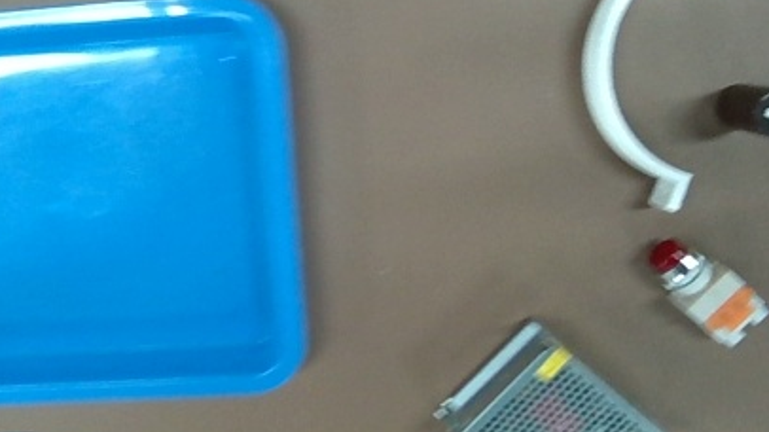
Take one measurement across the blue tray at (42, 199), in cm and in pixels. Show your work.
Real size ≈ 26.2 cm
Edge pixels: (20, 12), (52, 401)
Apparent size = √((52 − 20)² + (401 − 12)²) = 390 px
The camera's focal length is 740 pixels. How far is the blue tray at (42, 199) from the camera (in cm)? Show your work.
Depth = focal length × real size ÷ apparent size = 740 × 26.2 ÷ 390 = 49.7 cm
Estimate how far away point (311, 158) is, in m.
0.493
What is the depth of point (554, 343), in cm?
48.3
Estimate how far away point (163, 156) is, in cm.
49.5
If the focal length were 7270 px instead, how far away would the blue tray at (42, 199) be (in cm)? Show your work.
Depth = focal length × real size ÷ apparent size = 7270 × 26.2 ÷ 390 = 488.4 cm
